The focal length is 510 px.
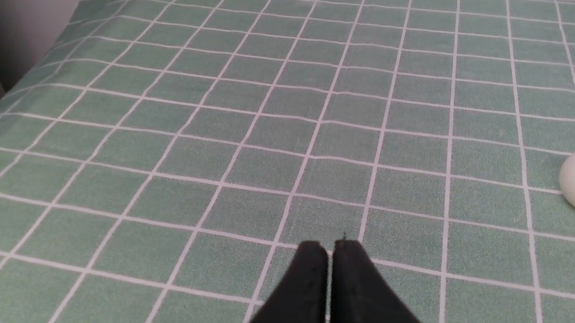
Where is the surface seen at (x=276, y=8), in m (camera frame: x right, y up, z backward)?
(-0.011, 0.144, -0.479)

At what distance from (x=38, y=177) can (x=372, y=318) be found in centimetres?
29.8

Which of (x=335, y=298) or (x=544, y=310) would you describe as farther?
(x=544, y=310)

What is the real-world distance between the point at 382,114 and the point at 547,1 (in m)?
0.24

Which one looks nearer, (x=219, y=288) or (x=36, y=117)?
(x=219, y=288)

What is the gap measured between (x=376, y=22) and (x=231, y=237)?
26.0 centimetres

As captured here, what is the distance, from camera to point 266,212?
0.30m

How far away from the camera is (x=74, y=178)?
327 mm

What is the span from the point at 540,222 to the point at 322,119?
155 mm

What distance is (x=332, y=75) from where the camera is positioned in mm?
398

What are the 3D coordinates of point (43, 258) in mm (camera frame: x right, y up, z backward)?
(-129, -52, -284)

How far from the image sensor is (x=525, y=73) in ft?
1.27

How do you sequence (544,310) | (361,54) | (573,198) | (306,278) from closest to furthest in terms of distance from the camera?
(306,278), (544,310), (573,198), (361,54)

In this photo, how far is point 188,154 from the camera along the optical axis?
33.8 centimetres

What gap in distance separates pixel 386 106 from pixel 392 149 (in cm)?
4.6

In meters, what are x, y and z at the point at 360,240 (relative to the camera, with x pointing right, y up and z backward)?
(0.040, -0.044, -0.280)

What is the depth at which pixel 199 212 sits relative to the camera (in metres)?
0.30

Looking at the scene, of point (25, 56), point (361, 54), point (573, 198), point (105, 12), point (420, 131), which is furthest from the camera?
point (25, 56)

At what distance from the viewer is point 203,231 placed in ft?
0.96

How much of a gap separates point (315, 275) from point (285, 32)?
377mm

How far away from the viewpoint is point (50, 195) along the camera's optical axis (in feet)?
1.04

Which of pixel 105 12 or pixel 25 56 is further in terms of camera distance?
pixel 25 56

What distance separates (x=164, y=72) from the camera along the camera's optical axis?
40.9 cm
